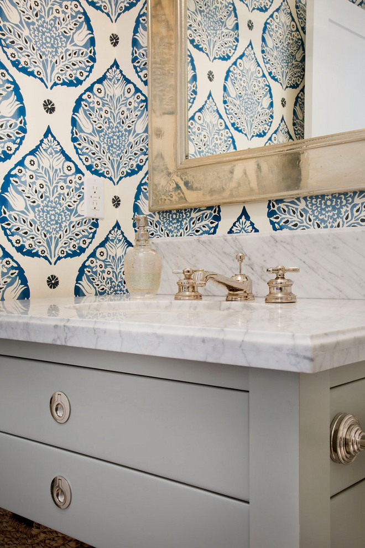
[request] Which one is farther, camera-wise: the soap dispenser pump or pixel (x=139, y=417)?
[reply] soap dispenser pump
[request] Estimate the true distance between the faucet spout seen at (x=218, y=279) and the white electrical outlet seen at (x=93, y=197). Measure in metres. Roughly is fine.
[reply] 0.5
[request] Work out how far the soap dispenser pump seen at (x=142, y=263) is from the nickel ring drawer pull seen at (x=60, y=407). Measure in metres. Roughly is fine.
[reply] 0.5
[request] Camera distance of the nickel ring drawer pull seen at (x=60, y=407)? Measure in metres. Roughly is fine.
[reply] 1.3
[request] From the camera, how far is the white electrical outlet? Measure in metres. Roughly is fine.
[reply] 1.9
[request] Give me the direct distance from pixel (x=254, y=209) to pixel (x=139, y=417). Measure in metres. Roughly is fine.
[reply] 0.7
[request] Could you estimate how far the faucet spout is from the camera? Measure in metres. Roughly is fine.
[reply] 1.5
[request] Measure pixel (x=61, y=463) to pixel (x=207, y=415), straight line. Measure in metres. Roughly is fine.
[reply] 0.3
